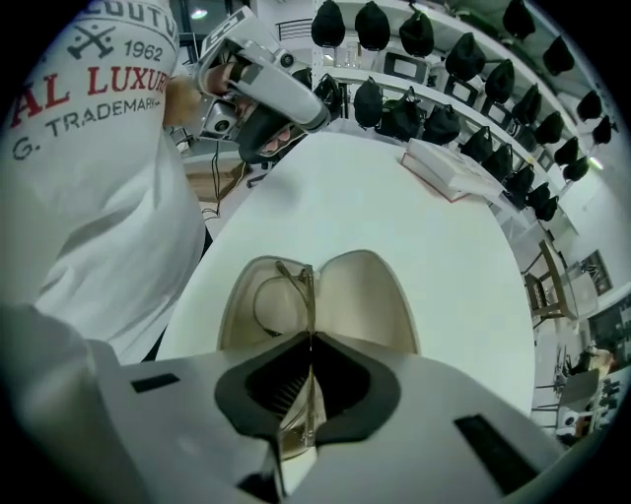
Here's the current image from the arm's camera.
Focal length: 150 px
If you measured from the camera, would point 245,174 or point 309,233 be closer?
Point 309,233 is closest.
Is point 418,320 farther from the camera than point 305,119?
yes
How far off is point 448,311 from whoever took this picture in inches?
I'd estimate 5.7 inches.
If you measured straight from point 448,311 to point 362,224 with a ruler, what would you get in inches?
roughly 6.5 inches
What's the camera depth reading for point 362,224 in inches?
Roughly 8.2 inches.
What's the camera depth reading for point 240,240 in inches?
7.6 inches or so.
